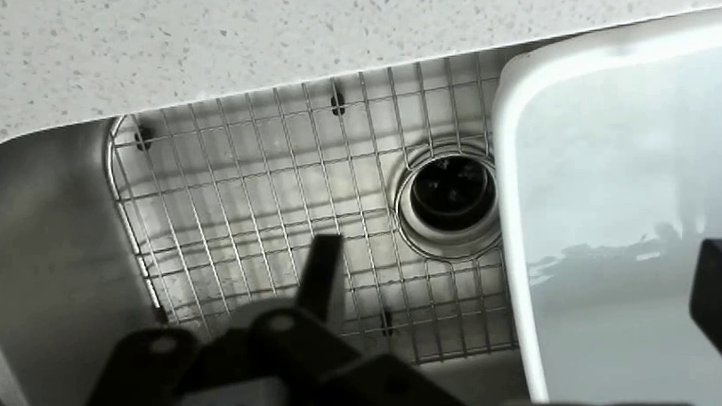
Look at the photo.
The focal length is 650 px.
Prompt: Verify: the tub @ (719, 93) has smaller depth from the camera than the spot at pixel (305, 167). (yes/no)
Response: yes

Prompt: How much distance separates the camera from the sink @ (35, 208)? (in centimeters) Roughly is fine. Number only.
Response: 54

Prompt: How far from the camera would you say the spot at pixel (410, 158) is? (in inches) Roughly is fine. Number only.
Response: 27

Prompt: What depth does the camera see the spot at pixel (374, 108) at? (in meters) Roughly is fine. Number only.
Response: 0.67

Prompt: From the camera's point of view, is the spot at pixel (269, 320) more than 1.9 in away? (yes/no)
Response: yes

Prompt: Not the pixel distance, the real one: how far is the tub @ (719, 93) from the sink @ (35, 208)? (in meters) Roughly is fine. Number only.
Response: 0.59

